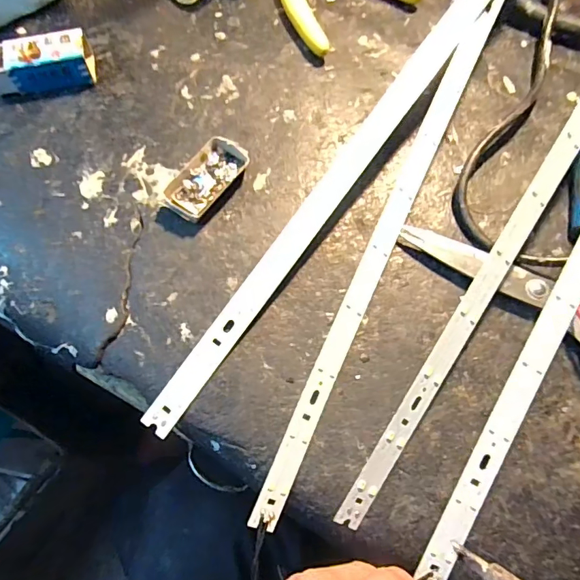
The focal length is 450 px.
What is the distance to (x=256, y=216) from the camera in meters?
0.250

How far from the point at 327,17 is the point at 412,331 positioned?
215 mm

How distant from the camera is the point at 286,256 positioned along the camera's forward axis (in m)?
0.232

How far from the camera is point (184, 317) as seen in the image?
0.749ft

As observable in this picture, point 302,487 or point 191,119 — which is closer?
point 302,487

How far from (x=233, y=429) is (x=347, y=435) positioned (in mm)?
55

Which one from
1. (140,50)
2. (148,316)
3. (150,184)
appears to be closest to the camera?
(148,316)

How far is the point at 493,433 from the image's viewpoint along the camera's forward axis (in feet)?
0.663

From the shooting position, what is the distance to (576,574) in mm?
197

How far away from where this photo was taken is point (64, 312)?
229mm

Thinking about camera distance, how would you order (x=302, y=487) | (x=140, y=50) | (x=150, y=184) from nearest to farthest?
1. (x=302, y=487)
2. (x=150, y=184)
3. (x=140, y=50)

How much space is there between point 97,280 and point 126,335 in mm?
34

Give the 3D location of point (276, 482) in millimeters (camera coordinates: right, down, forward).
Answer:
(-6, 89, 202)

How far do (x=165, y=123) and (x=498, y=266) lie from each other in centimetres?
19.9

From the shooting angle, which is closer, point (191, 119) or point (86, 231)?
point (86, 231)

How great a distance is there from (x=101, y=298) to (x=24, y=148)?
0.362 feet

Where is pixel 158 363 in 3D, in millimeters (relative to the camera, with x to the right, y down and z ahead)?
(-66, 37, 222)

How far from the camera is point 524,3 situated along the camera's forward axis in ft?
0.974

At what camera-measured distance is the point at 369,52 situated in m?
0.295

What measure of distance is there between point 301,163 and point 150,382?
147 millimetres

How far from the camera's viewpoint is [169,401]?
217mm

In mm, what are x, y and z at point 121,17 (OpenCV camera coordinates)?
(-112, -179, 301)

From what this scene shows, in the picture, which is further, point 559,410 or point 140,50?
point 140,50
